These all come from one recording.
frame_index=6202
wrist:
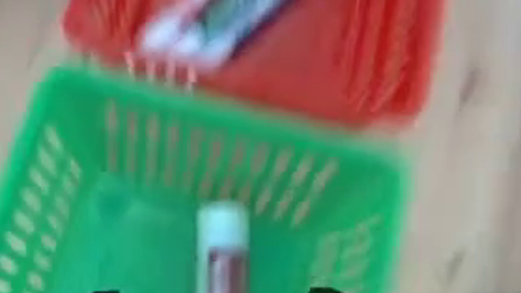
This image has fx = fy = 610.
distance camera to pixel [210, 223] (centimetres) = 20.5
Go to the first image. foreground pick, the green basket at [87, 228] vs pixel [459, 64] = green basket at [87, 228]
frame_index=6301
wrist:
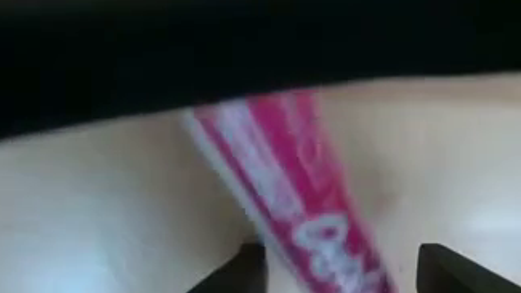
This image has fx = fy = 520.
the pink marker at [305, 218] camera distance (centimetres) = 8.4
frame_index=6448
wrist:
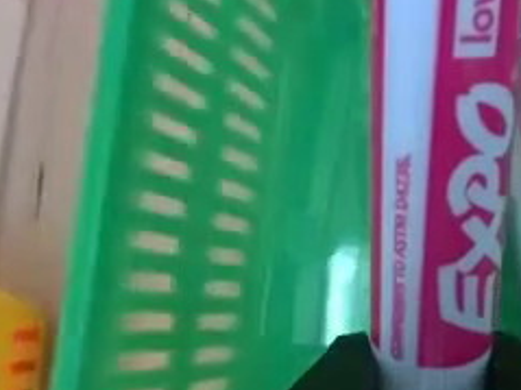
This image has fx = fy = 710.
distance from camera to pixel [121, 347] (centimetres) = 12.2
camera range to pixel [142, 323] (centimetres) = 12.7
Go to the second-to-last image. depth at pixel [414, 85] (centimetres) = 9.4
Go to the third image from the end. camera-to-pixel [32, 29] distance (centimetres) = 24.6
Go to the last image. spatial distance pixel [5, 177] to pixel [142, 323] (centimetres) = 8.3
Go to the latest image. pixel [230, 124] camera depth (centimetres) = 15.1
